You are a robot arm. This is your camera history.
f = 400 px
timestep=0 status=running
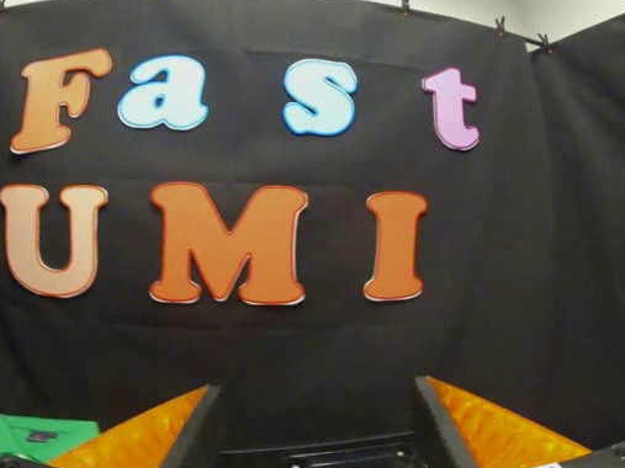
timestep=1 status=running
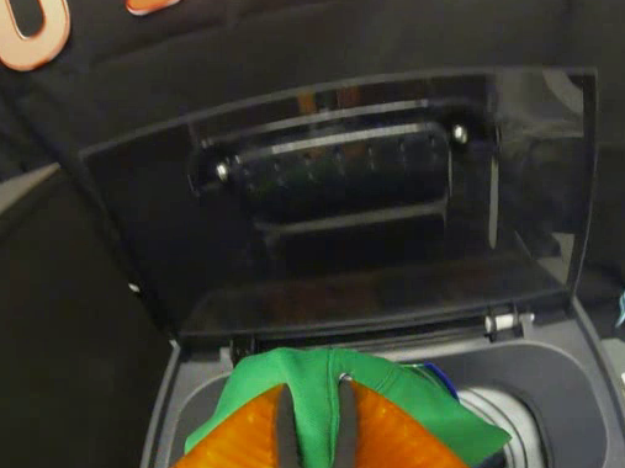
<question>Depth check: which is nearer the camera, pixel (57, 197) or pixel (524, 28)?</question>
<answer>pixel (57, 197)</answer>
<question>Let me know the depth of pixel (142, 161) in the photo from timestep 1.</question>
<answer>278 mm</answer>
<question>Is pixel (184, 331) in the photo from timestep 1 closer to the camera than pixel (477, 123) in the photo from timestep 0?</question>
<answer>yep</answer>
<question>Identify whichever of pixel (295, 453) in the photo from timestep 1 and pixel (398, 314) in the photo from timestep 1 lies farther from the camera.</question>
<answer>pixel (398, 314) in the photo from timestep 1</answer>
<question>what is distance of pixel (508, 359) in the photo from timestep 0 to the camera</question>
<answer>1083 mm</answer>
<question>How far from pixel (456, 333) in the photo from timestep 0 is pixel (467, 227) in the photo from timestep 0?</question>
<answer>351 mm</answer>
